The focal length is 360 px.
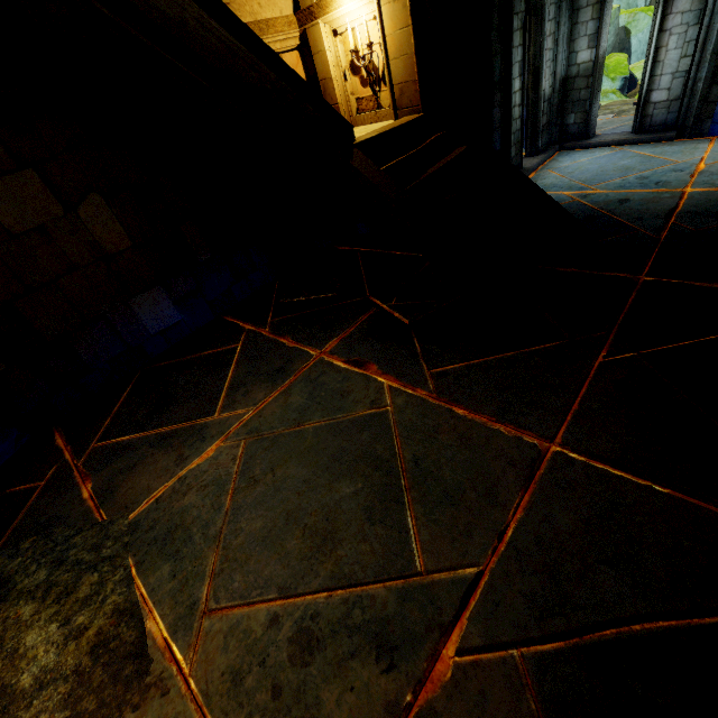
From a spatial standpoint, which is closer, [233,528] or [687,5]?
[233,528]

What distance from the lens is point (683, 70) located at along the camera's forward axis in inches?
263

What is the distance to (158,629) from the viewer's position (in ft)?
8.20

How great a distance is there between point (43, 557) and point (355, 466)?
2.85 metres

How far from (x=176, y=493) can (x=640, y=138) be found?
10.4 meters

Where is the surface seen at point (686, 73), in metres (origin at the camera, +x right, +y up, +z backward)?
(6.08, 5.31, -6.68)

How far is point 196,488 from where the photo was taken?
11.1ft

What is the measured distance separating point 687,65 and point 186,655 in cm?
1111

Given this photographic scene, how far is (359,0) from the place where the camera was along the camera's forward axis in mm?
4863

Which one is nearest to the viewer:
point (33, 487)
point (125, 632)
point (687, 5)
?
point (125, 632)

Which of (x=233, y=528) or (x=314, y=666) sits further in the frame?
(x=233, y=528)

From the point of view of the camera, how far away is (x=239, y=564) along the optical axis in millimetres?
2709

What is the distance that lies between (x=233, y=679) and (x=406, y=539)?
4.37 ft

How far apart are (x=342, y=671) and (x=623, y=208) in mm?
6822

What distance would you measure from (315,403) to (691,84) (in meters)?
9.09

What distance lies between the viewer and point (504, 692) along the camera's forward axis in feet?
6.05

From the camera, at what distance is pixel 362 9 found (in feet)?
16.5

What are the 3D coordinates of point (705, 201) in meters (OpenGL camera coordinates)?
(4.91, 2.23, -5.09)

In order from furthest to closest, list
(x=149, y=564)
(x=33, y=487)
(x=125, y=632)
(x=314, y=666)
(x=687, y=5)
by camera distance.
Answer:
1. (x=687, y=5)
2. (x=33, y=487)
3. (x=149, y=564)
4. (x=125, y=632)
5. (x=314, y=666)

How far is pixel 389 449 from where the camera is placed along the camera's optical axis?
3.18 metres

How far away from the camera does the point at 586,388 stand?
3.15 m

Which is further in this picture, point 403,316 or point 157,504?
point 403,316

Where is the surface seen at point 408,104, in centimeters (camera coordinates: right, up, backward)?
(74, 375, -530)
